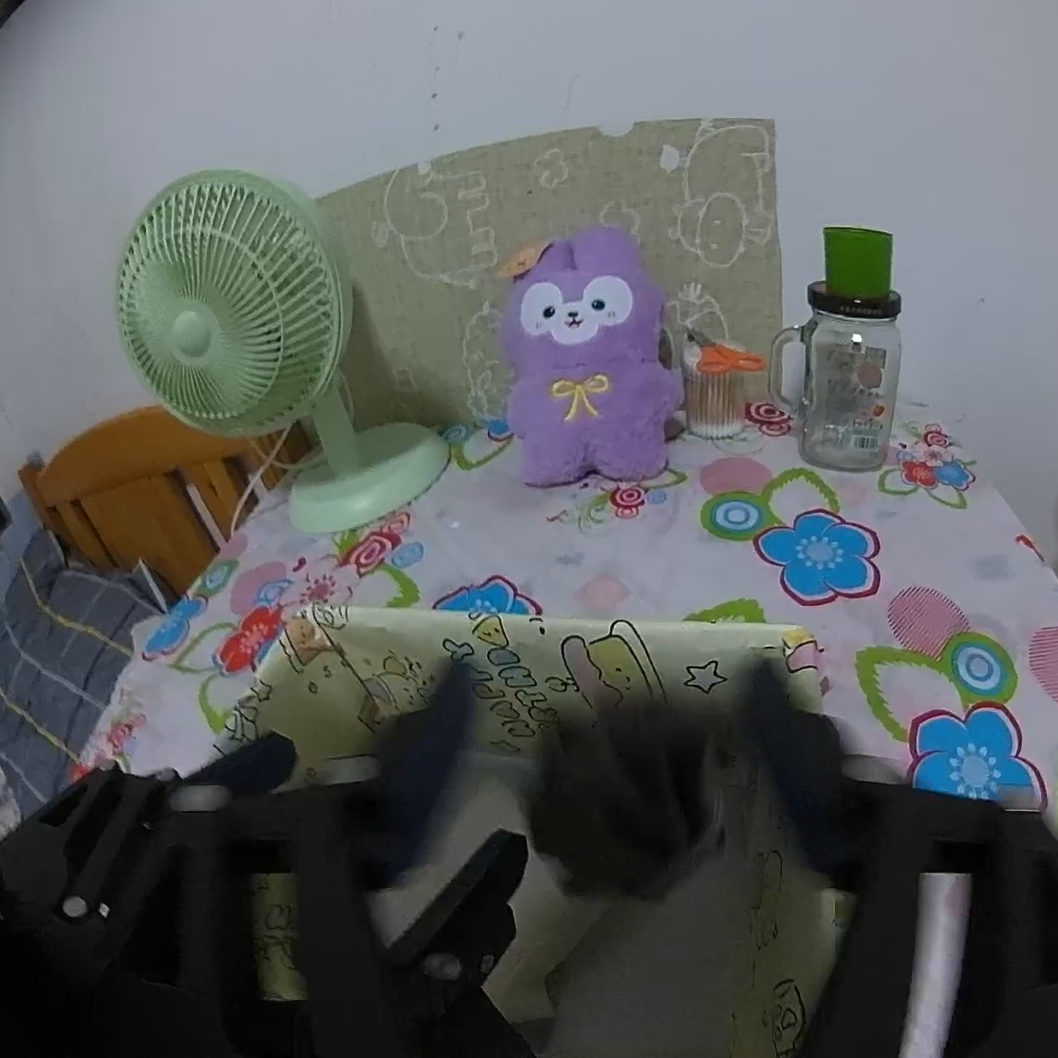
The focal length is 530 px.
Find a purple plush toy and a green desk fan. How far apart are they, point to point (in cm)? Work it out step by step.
Purple plush toy: at (591, 403), depth ~ 38.2 cm
Green desk fan: at (235, 284), depth ~ 24.7 cm
Difference across the image ~ 23.6 cm
Depth difference = 38.2 - 24.7 = 13.5 cm
Straight-line distance = sqrt(difference across the image**2 + depth difference**2) = sqrt(23.6**2 + 13.5**2) = 27.2 cm
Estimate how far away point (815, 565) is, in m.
0.310
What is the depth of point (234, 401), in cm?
30.0
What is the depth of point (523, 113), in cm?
35.0
